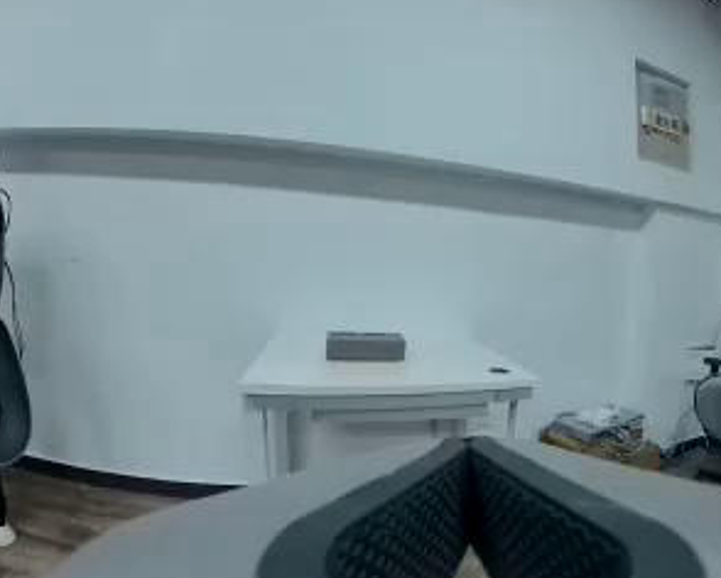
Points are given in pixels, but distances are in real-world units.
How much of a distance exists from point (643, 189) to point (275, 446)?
6.913ft

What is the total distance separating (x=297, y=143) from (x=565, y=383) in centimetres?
167.5

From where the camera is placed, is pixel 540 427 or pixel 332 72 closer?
pixel 332 72

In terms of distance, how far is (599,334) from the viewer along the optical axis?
5.496 ft

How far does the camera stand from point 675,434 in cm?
167.3

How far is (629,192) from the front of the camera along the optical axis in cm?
145.8

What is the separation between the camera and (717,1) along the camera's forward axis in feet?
4.469

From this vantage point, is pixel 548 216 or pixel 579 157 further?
pixel 548 216

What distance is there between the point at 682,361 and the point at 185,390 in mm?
2602

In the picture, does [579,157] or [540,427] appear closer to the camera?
[579,157]

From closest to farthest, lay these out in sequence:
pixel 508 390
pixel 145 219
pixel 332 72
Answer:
pixel 508 390 < pixel 332 72 < pixel 145 219

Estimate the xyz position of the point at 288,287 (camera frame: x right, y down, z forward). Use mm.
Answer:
(-292, -4, 1538)

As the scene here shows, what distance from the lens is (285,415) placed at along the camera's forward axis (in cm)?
150.3

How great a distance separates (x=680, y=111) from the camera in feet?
4.761

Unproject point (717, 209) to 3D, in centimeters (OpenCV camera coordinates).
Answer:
(210.2, -46.5, 152.1)

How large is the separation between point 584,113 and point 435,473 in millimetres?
1877

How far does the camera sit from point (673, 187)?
148.2cm

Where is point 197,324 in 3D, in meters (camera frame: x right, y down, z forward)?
(-0.662, 0.146, 1.523)

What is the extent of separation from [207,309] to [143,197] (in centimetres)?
52.3

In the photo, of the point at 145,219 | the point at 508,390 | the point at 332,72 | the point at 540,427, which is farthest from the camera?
the point at 540,427

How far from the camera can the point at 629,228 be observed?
5.403 feet

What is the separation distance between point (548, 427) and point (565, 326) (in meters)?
0.517

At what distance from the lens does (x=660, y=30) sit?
139.6cm
